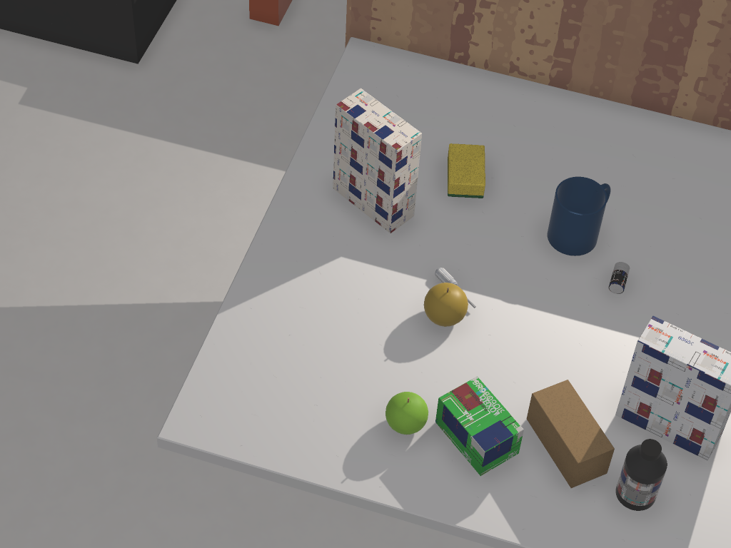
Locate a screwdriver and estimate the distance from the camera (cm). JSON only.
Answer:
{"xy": [447, 279], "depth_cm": 253.8}

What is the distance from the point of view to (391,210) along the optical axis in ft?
8.441

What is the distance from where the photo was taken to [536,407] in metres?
2.336

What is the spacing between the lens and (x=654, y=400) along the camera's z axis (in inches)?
91.47

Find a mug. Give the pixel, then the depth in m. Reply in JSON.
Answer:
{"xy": [577, 215], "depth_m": 2.525}

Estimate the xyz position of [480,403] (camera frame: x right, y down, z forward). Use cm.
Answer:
(17.5, 19.7, 232.3)

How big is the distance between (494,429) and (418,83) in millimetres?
817

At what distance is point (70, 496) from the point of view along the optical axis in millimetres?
3234

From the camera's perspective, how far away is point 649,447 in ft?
7.265

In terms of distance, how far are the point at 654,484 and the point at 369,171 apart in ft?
2.332

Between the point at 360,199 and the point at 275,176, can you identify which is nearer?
the point at 360,199

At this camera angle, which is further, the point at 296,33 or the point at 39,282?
the point at 296,33

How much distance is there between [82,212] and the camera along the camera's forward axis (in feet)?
12.248

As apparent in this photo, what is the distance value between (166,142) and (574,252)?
1.583 m

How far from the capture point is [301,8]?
423.1cm

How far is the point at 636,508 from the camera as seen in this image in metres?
2.289

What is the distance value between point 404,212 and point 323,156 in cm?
21.2

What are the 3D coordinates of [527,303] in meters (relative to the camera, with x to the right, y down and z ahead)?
(0.269, 0.049, 2.535)

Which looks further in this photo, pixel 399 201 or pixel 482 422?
pixel 399 201
